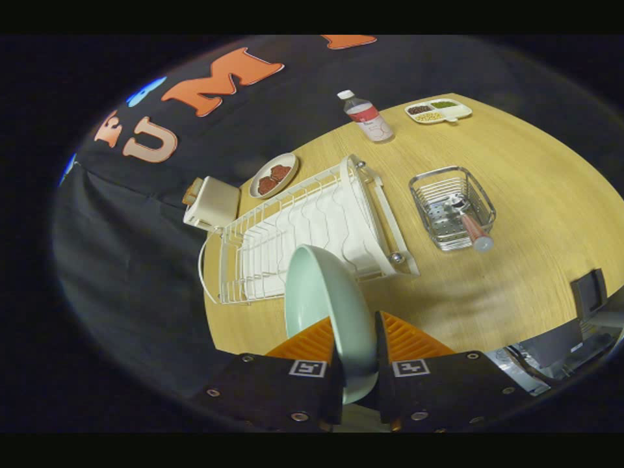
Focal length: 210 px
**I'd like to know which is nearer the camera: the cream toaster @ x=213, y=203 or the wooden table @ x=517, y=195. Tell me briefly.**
The wooden table is the nearer one.

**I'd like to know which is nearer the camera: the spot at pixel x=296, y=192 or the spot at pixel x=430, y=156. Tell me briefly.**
The spot at pixel x=430, y=156 is the nearer one.

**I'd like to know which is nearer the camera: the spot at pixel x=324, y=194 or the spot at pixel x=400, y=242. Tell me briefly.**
The spot at pixel x=400, y=242 is the nearer one.

